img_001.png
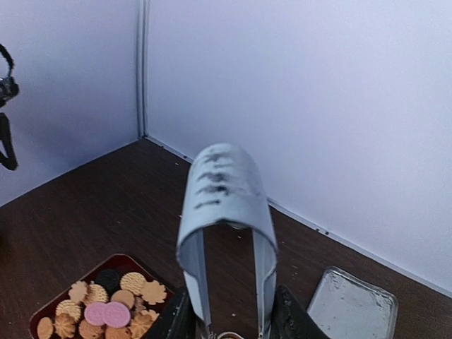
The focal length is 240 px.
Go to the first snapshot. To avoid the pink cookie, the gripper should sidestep right.
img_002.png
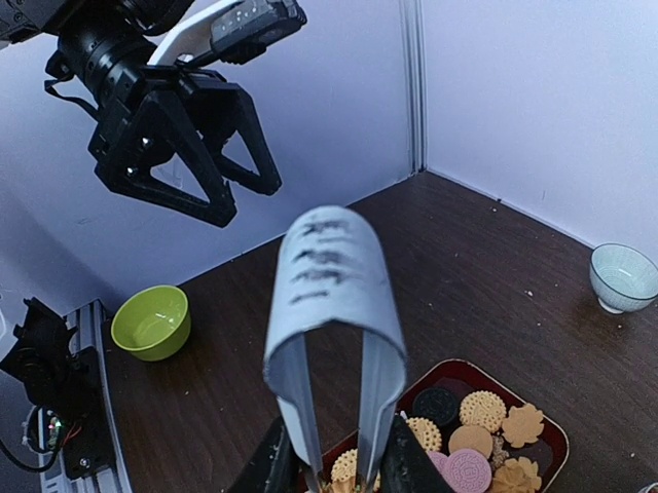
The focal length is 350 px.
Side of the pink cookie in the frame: right.
